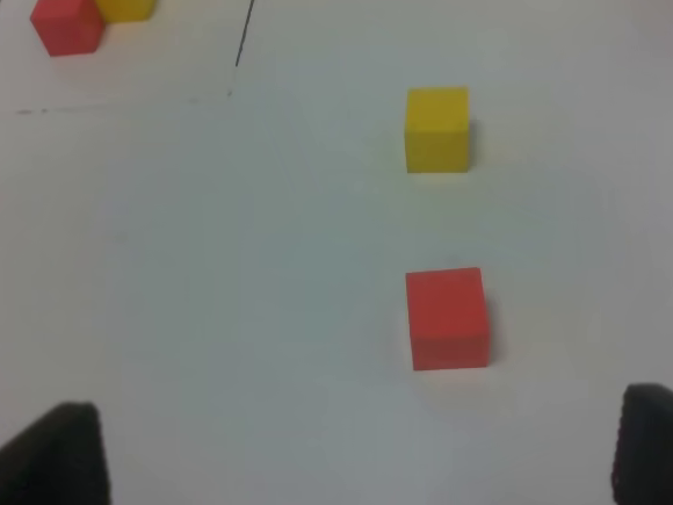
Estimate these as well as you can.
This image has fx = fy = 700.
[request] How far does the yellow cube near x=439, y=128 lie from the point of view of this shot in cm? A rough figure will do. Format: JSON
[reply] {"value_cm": 45}
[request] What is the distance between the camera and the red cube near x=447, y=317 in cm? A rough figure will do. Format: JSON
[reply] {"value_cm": 37}
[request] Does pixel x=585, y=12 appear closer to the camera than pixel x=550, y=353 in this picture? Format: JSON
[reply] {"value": false}
